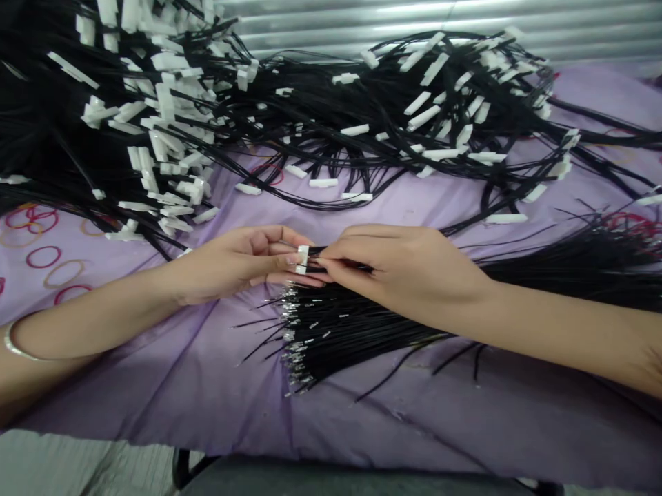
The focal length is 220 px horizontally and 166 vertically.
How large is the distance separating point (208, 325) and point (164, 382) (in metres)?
0.059

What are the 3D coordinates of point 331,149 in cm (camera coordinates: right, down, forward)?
(-0.2, -17.0, 28.9)

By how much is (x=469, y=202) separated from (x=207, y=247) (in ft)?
0.882

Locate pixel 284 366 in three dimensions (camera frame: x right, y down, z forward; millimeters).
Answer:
(-36, 119, 160)

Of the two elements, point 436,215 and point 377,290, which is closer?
point 377,290

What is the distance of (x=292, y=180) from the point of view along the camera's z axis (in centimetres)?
25.9

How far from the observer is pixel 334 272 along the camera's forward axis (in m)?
0.166

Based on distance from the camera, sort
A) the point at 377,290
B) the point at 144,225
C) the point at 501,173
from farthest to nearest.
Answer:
the point at 501,173 > the point at 144,225 > the point at 377,290

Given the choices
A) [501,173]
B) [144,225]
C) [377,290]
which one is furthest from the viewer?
[501,173]

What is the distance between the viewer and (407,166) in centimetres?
27.9

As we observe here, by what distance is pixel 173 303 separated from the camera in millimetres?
143

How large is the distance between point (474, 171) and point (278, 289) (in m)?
0.277

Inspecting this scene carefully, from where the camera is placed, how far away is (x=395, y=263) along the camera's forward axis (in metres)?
0.126

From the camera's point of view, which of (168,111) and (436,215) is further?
(436,215)

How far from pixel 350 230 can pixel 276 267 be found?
0.067m

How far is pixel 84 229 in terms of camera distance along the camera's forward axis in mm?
197

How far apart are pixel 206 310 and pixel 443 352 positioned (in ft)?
0.630

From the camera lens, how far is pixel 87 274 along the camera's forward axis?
17.0 cm

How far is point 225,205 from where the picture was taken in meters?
0.223

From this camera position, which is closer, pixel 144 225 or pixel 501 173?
pixel 144 225

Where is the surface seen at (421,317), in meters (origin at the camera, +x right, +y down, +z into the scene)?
(0.050, 0.054, 0.141)

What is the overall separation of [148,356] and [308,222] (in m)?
0.206

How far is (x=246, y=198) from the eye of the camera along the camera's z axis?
0.237 meters
